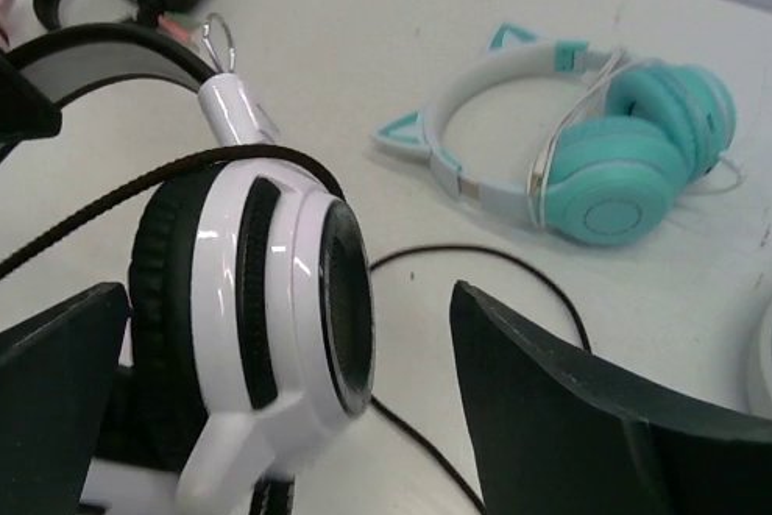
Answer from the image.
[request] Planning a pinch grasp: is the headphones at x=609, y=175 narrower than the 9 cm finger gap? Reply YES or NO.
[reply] NO.
